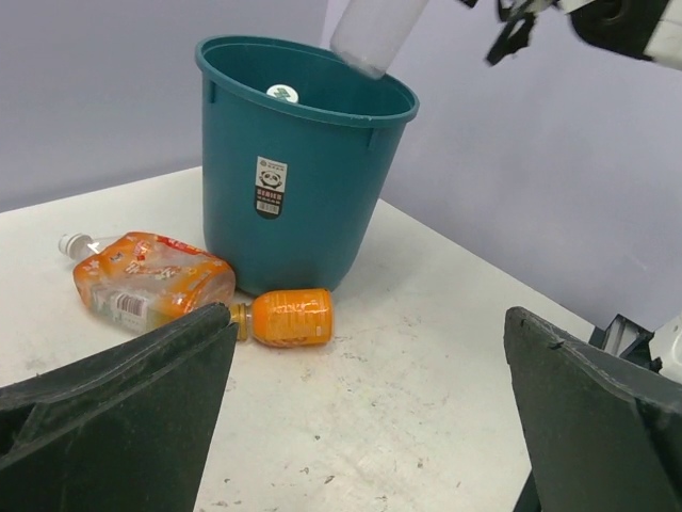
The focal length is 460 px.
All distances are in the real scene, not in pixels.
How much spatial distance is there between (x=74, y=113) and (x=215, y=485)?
519 millimetres

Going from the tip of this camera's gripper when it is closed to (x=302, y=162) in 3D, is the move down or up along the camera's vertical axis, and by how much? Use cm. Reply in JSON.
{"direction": "up", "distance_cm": 11.0}

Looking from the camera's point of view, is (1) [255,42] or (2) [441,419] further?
(1) [255,42]

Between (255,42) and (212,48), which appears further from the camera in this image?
(255,42)

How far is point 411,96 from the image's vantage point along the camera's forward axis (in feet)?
1.739

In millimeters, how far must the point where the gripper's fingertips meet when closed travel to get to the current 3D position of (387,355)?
441

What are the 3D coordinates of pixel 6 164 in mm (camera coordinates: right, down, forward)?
(-420, -115, 618)

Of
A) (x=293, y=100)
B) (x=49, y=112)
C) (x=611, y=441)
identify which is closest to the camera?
(x=611, y=441)

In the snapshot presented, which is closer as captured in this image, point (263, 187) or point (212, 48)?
point (263, 187)

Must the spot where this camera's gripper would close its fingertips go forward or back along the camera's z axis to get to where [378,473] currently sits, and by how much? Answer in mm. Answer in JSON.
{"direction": "forward", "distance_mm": 297}

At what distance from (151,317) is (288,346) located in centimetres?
15.1

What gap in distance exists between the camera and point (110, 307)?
495 millimetres

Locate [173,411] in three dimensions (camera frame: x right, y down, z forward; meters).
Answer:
(-0.039, 0.036, 0.110)

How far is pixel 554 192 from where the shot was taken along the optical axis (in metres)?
0.744

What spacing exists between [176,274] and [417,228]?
464 mm

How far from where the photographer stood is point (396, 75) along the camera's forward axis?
2.795 ft

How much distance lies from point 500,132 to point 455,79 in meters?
0.122

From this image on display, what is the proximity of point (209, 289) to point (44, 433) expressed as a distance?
18.12 inches

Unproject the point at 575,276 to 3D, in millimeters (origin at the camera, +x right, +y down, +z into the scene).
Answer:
(411, 36, 768)

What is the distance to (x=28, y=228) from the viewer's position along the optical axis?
618mm

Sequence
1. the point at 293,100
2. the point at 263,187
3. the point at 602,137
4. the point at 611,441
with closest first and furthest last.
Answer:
the point at 611,441 < the point at 293,100 < the point at 263,187 < the point at 602,137

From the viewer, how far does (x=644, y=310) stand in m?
0.717

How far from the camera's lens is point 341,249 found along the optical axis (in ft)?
1.854

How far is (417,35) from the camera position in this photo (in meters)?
0.803

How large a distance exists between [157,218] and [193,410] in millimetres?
625

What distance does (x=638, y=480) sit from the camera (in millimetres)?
65

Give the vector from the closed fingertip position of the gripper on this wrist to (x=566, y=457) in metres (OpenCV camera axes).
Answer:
(0.039, 0.024, -0.056)
